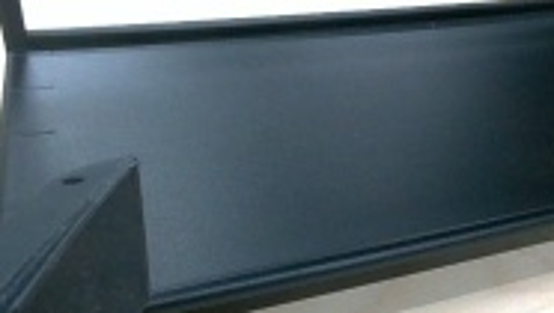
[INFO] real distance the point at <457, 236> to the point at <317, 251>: 37 millimetres.
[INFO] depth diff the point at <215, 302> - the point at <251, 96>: -82 millimetres.
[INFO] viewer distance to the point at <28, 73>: 253 millimetres.
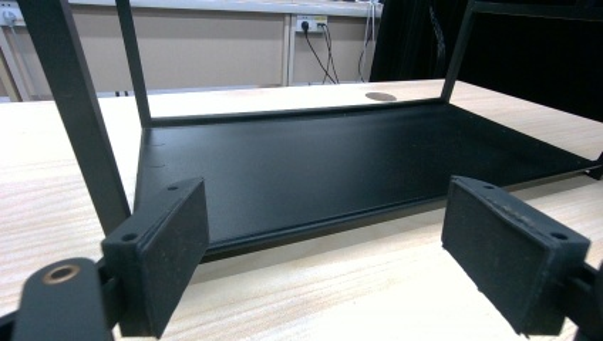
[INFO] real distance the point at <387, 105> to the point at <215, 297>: 271 millimetres.
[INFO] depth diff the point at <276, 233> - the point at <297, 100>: -230 millimetres.
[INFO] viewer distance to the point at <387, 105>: 334 millimetres.
